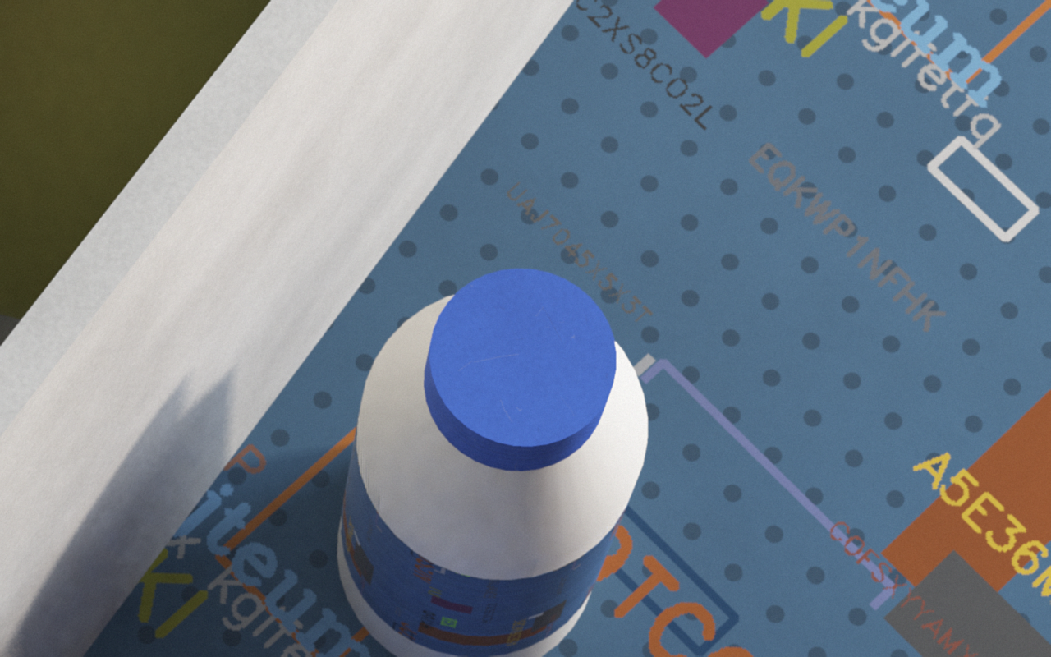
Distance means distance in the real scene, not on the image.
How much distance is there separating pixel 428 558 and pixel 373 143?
0.235ft

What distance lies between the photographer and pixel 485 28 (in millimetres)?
695

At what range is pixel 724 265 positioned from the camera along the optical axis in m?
0.75

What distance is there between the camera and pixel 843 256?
2.463 feet

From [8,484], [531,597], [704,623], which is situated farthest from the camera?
[704,623]

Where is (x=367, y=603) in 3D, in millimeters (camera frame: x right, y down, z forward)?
(-28, 49, 703)

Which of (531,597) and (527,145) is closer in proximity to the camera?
(531,597)

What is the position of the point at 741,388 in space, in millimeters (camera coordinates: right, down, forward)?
(41, 11, 740)

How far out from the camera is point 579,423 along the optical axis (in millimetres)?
618

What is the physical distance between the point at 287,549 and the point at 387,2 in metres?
0.15

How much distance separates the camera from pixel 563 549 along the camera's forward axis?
2.118ft

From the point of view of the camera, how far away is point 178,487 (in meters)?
0.69

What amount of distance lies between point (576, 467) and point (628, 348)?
4.25 inches

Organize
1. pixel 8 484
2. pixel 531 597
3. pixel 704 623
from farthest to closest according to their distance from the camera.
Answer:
pixel 704 623, pixel 531 597, pixel 8 484

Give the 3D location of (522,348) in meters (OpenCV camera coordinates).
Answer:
(0.000, 0.003, 0.621)

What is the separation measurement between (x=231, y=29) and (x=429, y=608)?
0.11m

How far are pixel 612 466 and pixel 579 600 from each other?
60 millimetres

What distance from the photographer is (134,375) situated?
0.60m

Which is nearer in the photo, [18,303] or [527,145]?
[18,303]

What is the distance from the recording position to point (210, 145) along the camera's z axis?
56.3 cm

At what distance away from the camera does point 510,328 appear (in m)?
0.62

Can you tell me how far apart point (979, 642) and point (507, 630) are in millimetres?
97

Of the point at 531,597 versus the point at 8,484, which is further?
the point at 531,597
